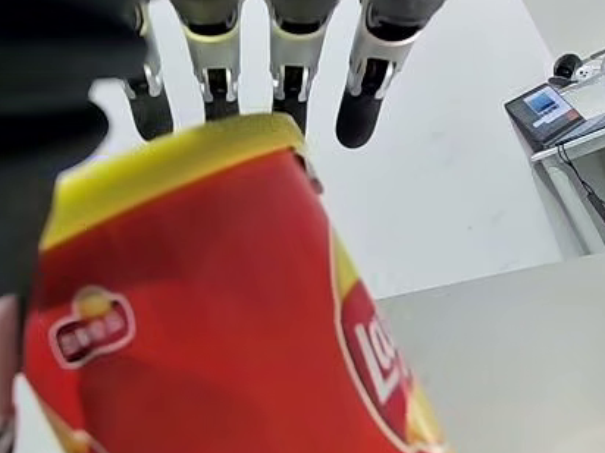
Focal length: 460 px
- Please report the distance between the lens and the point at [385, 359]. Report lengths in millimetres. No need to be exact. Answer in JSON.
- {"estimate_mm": 96}
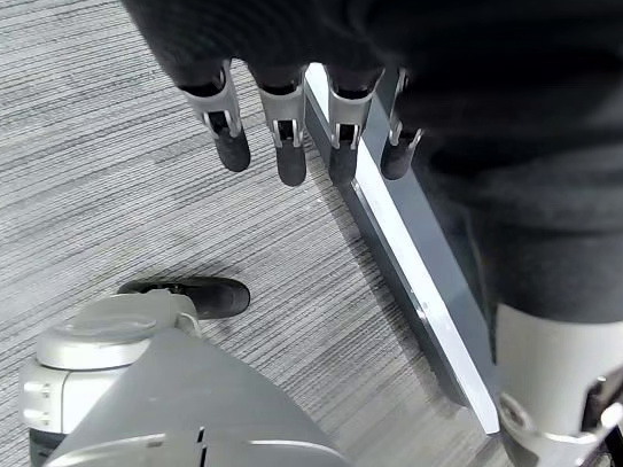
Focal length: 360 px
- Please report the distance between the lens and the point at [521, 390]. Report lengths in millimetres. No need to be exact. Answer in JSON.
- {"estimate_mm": 82}
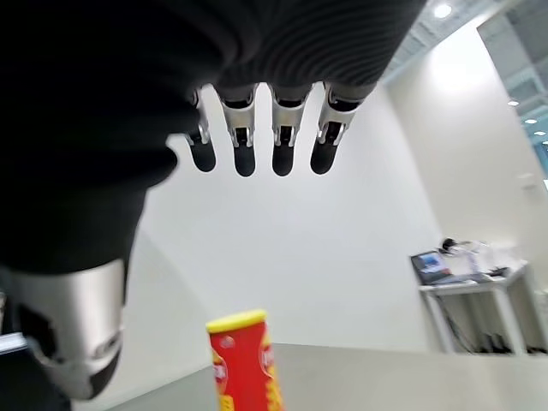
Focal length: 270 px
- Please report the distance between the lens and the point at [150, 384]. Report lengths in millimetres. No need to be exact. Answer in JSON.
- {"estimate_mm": 745}
